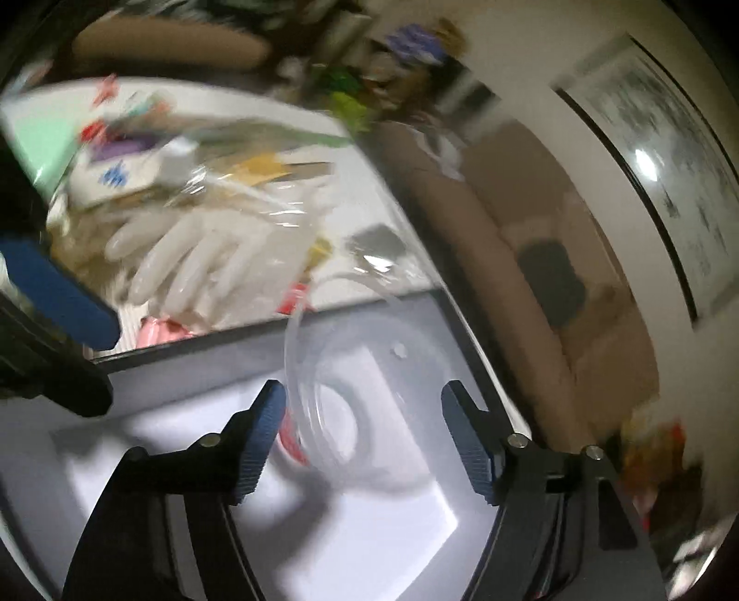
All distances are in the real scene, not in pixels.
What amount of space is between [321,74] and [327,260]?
129.3 cm

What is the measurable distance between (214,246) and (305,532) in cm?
22.2

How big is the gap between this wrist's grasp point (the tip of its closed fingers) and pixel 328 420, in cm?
13.2

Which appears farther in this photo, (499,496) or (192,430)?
(192,430)

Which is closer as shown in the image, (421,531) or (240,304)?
(240,304)

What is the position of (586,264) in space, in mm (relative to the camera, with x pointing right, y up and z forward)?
(1037, 206, 1017)

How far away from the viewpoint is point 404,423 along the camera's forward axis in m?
0.294

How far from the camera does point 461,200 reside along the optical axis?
1.041 metres

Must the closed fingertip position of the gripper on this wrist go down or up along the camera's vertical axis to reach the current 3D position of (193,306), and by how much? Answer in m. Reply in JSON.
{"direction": "up", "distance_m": 0.038}

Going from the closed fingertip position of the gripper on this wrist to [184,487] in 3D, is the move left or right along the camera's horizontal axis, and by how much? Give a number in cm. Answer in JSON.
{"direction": "left", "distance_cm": 4.8}

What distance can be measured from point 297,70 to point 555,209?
4.588ft

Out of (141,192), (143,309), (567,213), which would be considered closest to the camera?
(141,192)

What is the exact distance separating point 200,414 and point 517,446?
0.201 m

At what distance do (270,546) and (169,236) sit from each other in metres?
0.231

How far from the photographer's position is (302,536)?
0.170 meters

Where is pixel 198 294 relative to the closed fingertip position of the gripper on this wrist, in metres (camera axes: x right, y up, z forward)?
(-0.107, 0.046, 0.034)

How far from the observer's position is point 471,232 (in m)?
0.939

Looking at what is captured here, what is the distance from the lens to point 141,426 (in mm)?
141

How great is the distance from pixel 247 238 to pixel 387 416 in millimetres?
218

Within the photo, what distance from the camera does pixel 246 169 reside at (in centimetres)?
18.8

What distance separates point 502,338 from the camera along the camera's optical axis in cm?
85.8

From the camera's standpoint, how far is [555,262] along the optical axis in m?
1.058

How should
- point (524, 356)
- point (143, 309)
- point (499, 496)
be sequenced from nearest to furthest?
point (499, 496) < point (143, 309) < point (524, 356)

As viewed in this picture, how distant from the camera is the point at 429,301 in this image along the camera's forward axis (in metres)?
0.244

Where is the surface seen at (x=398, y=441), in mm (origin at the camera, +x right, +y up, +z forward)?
(38, -140, 278)

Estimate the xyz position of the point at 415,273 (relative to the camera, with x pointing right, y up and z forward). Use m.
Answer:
(0.083, 0.055, 0.444)

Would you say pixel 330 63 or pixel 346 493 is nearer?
pixel 346 493
